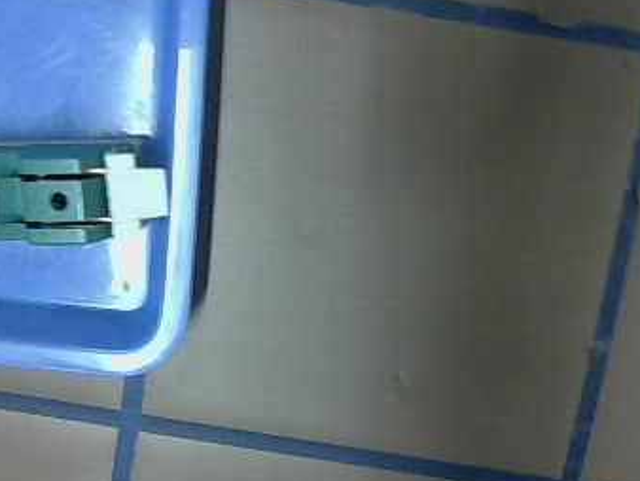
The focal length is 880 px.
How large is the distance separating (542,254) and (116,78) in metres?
0.231

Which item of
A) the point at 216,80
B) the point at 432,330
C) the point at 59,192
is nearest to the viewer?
the point at 59,192

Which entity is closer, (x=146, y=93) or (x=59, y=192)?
(x=59, y=192)

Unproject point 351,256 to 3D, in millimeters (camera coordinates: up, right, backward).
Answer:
(-8, 16, -447)

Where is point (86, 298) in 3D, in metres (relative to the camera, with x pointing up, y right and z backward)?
(-0.029, -0.120, -0.452)

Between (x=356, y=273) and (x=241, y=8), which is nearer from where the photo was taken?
(x=241, y=8)

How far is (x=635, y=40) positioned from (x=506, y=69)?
6.4cm

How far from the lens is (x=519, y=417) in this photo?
1.535 feet

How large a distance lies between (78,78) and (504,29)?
0.686 feet

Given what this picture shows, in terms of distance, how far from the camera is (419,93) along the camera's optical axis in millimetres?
427

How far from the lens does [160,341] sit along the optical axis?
0.422 m

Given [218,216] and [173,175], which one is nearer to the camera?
[173,175]

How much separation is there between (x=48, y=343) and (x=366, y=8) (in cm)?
22.7

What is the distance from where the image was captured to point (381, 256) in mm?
447

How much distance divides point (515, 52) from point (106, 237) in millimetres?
215

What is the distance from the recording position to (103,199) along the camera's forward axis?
40.2cm

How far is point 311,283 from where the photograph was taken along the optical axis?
1.479ft

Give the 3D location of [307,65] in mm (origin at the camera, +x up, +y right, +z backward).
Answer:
(86, -6, -423)

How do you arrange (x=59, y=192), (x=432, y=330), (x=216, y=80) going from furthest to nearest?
1. (x=432, y=330)
2. (x=216, y=80)
3. (x=59, y=192)

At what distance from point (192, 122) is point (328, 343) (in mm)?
139

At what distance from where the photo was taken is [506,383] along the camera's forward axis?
463 millimetres

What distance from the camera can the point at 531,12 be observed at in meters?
0.417

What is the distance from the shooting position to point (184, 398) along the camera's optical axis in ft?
1.529
